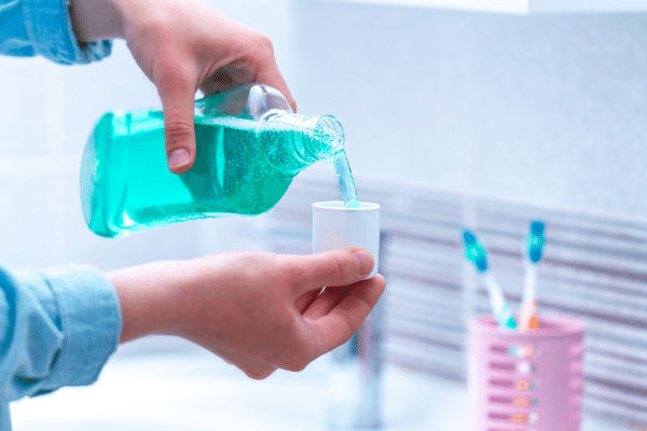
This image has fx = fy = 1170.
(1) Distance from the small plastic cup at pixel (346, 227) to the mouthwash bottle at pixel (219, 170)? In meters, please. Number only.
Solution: 0.100
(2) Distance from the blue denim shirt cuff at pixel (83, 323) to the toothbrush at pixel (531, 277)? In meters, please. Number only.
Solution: 0.456
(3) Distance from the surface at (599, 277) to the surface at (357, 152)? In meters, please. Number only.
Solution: 0.343
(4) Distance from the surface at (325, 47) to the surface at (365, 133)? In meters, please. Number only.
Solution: 0.114
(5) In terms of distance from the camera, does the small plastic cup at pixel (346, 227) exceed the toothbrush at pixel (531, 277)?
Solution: No
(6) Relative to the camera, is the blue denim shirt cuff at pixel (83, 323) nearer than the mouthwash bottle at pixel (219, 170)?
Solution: Yes
